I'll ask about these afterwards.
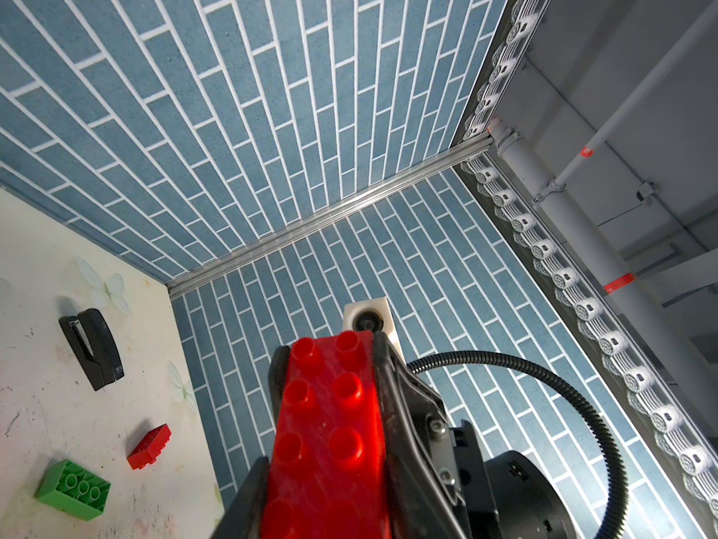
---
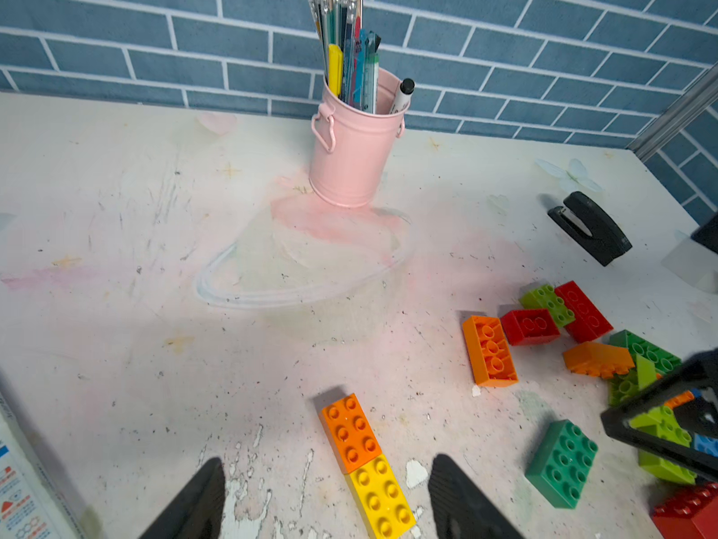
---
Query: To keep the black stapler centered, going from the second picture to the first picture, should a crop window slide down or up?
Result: down
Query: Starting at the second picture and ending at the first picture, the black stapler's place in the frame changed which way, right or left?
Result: left
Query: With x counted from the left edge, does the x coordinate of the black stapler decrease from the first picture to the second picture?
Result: no
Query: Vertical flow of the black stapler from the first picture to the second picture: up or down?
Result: up
